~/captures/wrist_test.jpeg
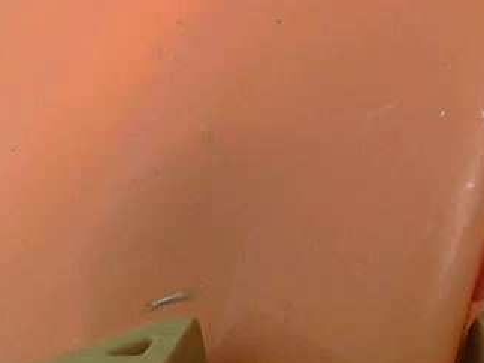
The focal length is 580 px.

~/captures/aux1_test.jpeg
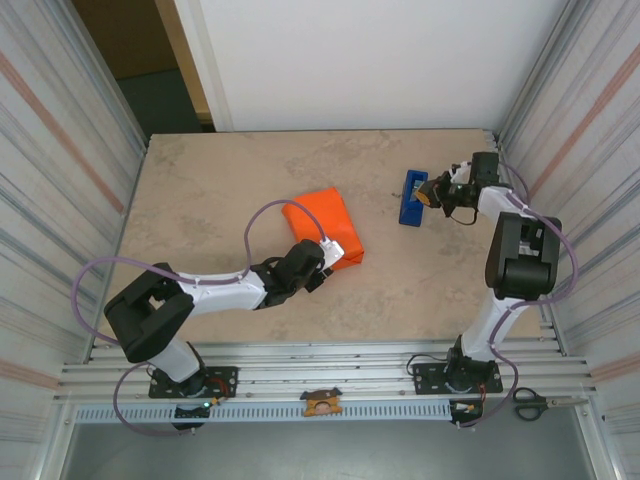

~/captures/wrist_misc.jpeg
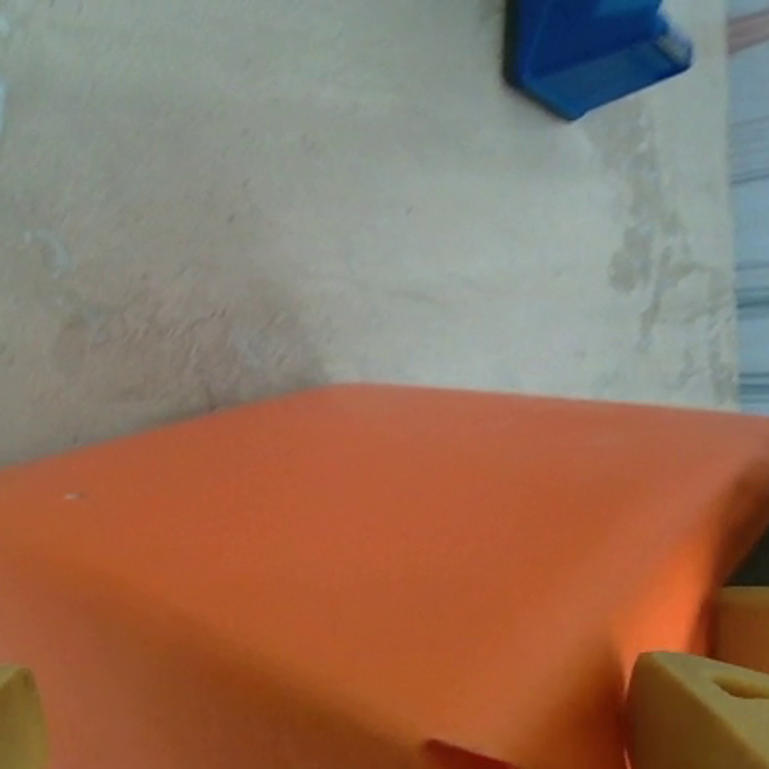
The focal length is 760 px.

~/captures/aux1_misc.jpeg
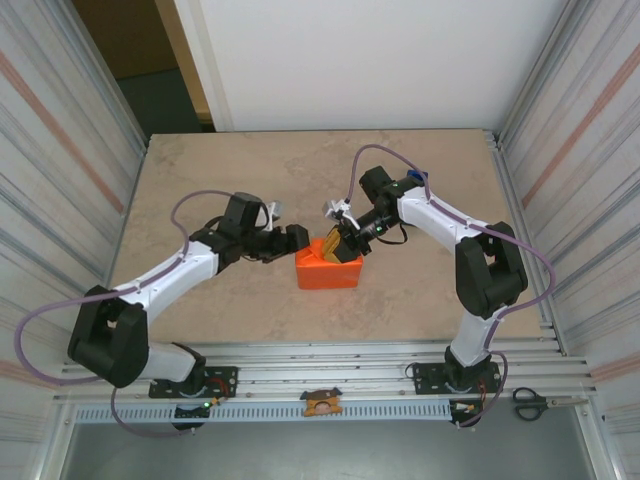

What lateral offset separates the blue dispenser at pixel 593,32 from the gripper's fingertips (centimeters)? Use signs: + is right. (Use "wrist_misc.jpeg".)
+11.6
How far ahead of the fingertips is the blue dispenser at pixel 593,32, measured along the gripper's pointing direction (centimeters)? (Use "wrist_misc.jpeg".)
29.8
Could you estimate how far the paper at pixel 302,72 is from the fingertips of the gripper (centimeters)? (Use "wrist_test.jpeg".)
4.5
